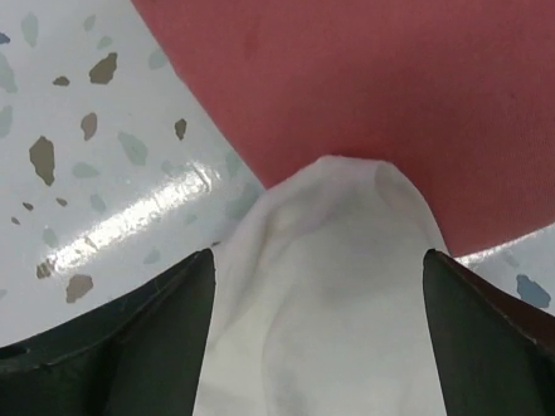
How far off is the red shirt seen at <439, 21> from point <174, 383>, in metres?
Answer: 0.122 m.
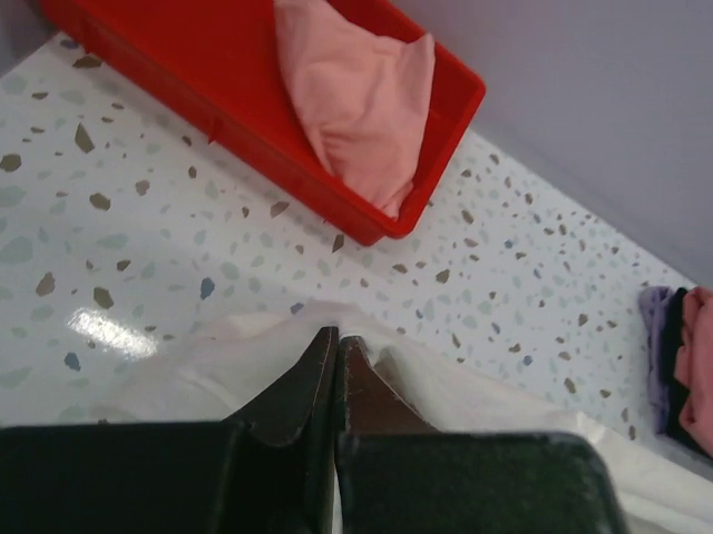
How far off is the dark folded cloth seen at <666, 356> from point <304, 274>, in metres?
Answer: 0.510 m.
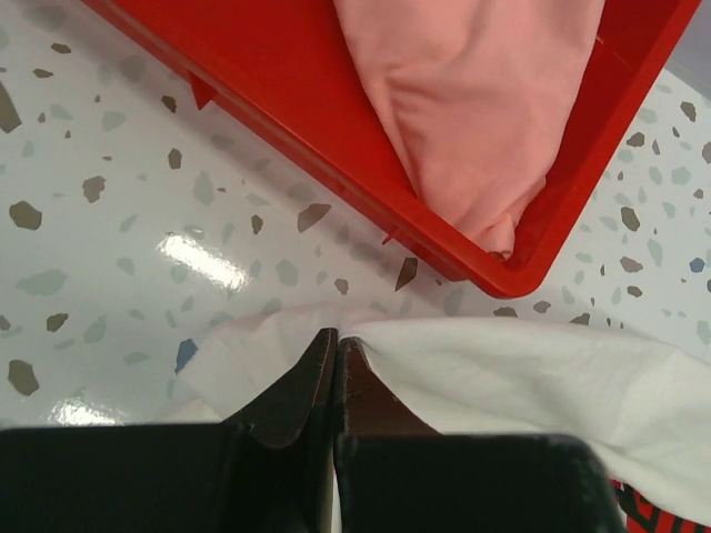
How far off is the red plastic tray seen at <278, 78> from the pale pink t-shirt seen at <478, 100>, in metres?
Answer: 0.136 m.
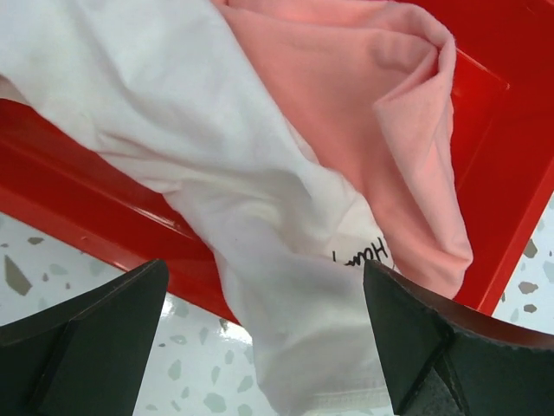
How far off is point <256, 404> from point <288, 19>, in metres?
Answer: 0.288 m.
